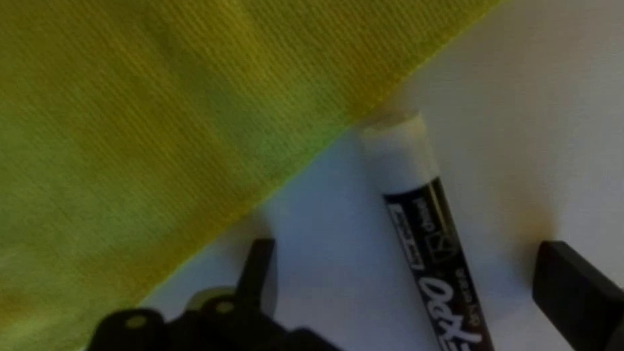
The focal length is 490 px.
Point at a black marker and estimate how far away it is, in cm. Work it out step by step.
Location: (442, 273)
Opposite edges: (402, 253), (458, 235)
Size in the image = √((458 - 402)² + (253 - 235)²) = 59 px
Real size ≈ 1.6 cm
Depth = focal length × real size / size in the image = 490 × 1.6 / 59 = 13.3 cm
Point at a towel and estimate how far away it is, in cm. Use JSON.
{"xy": [85, 113], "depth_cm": 13.7}
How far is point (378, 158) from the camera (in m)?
0.14
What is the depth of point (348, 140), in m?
0.15
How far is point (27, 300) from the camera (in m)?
0.16
